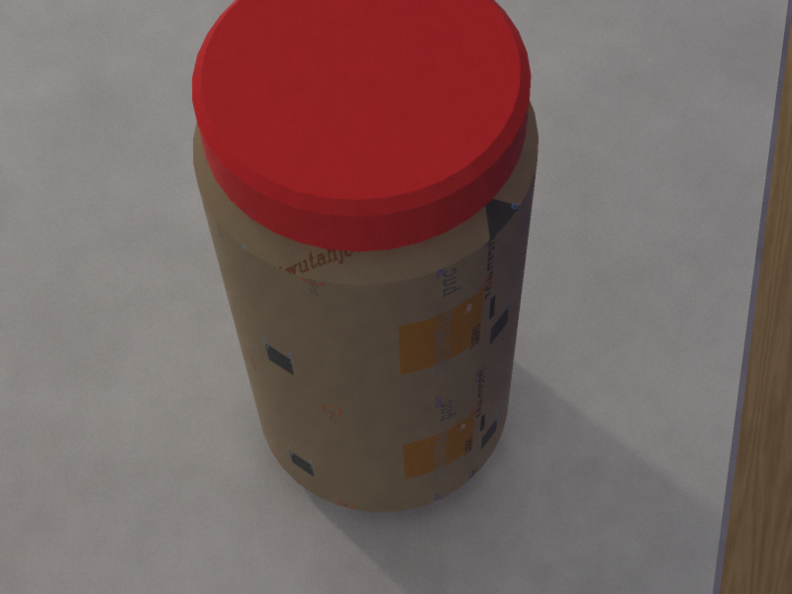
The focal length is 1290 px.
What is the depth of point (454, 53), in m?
0.23
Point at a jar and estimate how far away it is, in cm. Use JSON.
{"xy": [370, 231], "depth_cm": 22.2}
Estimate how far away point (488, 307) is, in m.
0.26
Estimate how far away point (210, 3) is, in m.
0.42
